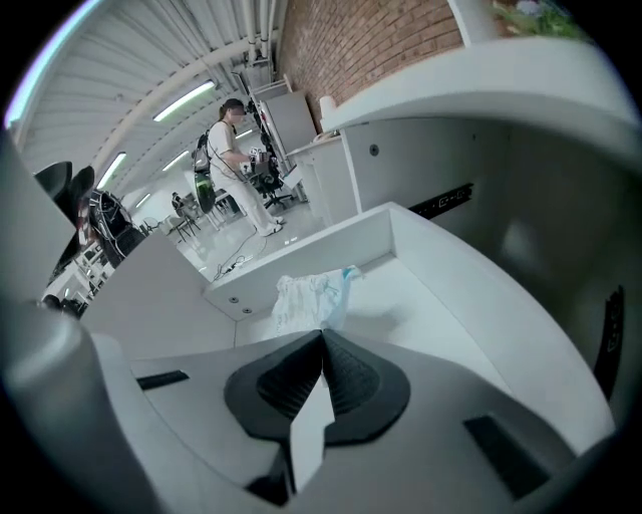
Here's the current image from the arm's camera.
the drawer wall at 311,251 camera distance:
0.194m
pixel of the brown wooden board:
not found
